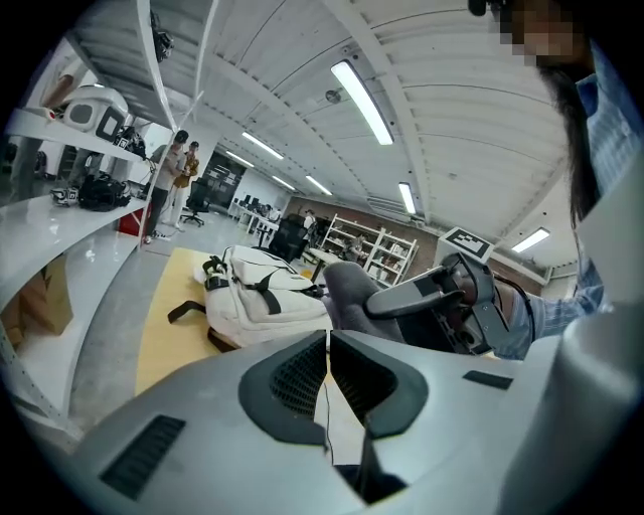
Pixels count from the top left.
Input: Out of the backpack at (267, 293) and the spot at (450, 291), which is closer in?
Output: The spot at (450, 291).
Input: Roughly how far is the spot at (386, 295) from the spot at (226, 266) in the actual scene?
Output: Approx. 0.439 meters.
Input: What's the as-the-crow-flies distance from the backpack at (267, 293) to the spot at (346, 293)?
Output: Approx. 0.206 meters.
Input: Please report the distance between the lens and the spot at (346, 293).
Output: Approx. 0.170 meters.
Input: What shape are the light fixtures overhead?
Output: Long, thin rectangles
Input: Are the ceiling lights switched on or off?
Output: Switched on
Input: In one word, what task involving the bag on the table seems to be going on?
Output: Packing
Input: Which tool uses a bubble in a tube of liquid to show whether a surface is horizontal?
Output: A spirit level
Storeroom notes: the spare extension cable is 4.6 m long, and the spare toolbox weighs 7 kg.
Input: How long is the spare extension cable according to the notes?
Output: The spare extension cable is 4.6 m long.
